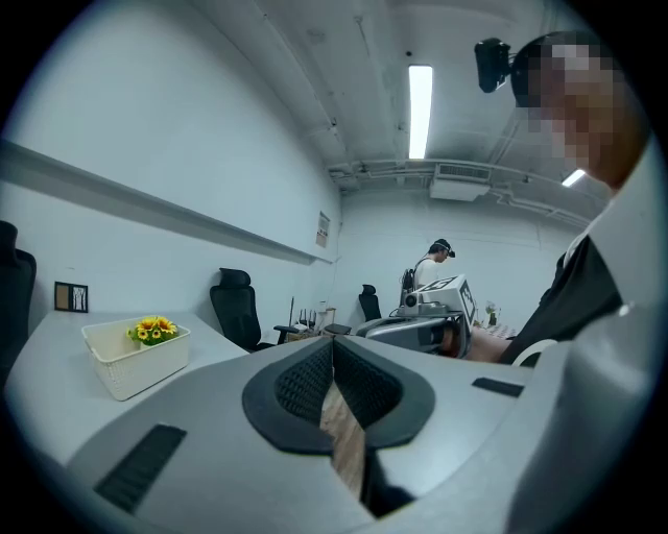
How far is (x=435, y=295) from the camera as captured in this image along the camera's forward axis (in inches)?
7.39

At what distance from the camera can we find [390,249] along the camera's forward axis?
2710 millimetres

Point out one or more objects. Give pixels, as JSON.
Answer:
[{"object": "basket", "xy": [137, 362]}]

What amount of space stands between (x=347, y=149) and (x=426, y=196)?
1719 millimetres

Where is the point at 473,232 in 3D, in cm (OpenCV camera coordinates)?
(255.2, -54.0, 224.1)

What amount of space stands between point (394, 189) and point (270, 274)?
106.71 inches

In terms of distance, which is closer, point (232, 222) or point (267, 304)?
point (232, 222)

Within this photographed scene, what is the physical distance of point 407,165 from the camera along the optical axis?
2.18 metres

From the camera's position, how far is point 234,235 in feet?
4.06

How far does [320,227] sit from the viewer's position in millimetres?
2422

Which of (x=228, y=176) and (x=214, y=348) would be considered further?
(x=228, y=176)

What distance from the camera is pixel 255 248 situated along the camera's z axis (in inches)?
57.99

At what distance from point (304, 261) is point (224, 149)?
170.2 cm

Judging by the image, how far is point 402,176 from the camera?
2.43m

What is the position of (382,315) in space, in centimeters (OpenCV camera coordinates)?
(88.8, 94.1, 259.6)

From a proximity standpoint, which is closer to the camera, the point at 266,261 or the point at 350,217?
the point at 266,261

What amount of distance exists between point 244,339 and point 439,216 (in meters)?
3.35

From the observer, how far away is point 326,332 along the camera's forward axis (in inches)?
79.58
